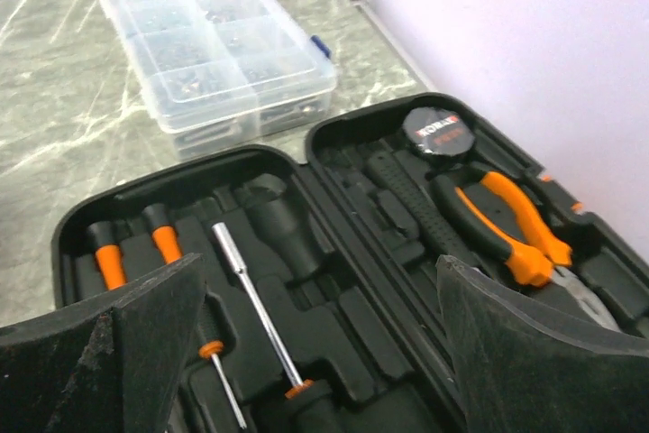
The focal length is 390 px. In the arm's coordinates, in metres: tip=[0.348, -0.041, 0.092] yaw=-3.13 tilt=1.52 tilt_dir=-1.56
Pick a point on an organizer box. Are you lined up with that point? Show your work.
Organizer box: at (216, 64)
Where the gripper would land if lowered straight down: (314, 325)
Offset right in the picture ≈ -0.080 m
Offset up in the picture ≈ 0.186 m
Picture right, in the arm's axes = (cos(yaw), sin(yaw)) = (cos(-3.13), sin(-3.13)) = (-1.000, -0.012)
Picture up, in the arm's axes = (-sin(yaw), cos(yaw)) = (0.012, -1.000)
Move = offset right * picture right + offset up * picture up = -0.080 * (-1.000, -0.012) + 0.186 * (0.012, -1.000) = (0.082, -0.185) m
Target = tip + move = (0.348, -0.041) + (0.082, -0.185) = (0.430, -0.226) m
Length of the move = sqrt(0.082^2 + (-0.185)^2) = 0.202 m
Lined up (within 0.02 m)? 0.202 >= 0.02, so no
